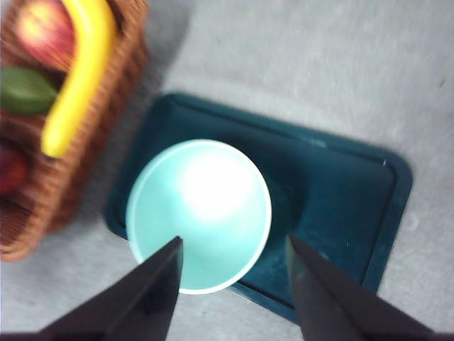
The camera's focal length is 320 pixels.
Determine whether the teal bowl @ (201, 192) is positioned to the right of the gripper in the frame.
No.
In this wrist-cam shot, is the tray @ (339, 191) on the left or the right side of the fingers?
Right.
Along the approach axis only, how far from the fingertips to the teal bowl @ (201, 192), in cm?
17.5 centimetres.
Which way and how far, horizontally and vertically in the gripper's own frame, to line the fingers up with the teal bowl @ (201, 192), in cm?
3.1 centimetres to the left, 6.0 centimetres down.
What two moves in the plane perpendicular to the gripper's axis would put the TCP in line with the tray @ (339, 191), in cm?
9.2 centimetres to the right, 4.6 centimetres down.
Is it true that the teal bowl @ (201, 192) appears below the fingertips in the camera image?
No.
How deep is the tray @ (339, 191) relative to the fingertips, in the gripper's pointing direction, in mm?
149 millimetres.
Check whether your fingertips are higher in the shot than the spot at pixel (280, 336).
Yes.
